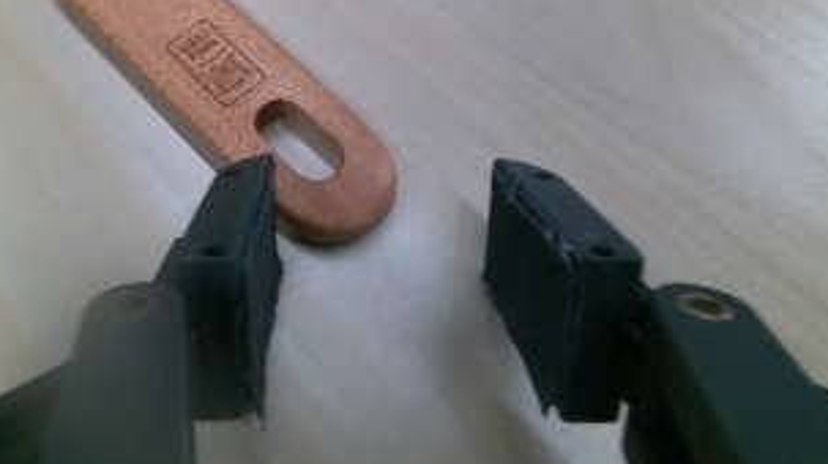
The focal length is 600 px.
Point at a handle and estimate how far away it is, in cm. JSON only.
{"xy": [225, 83], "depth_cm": 12.4}
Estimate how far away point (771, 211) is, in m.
0.117
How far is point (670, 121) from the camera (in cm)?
12.5
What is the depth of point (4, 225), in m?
0.114
